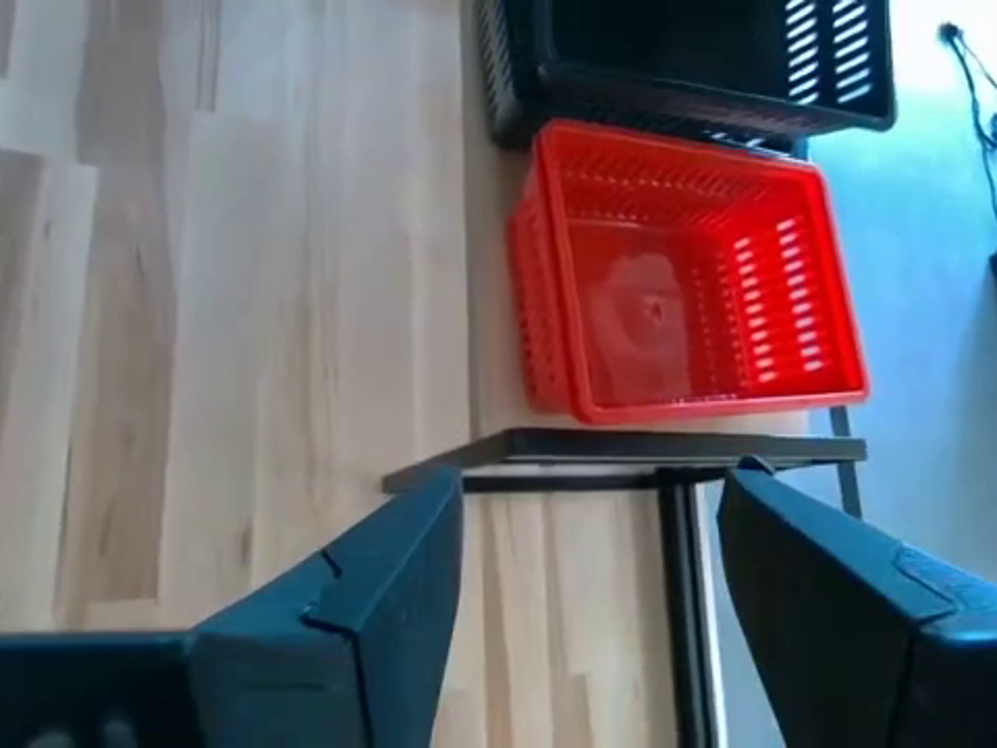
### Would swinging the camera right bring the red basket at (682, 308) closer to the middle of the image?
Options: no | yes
yes

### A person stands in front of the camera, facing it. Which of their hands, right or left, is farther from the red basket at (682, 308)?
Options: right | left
right

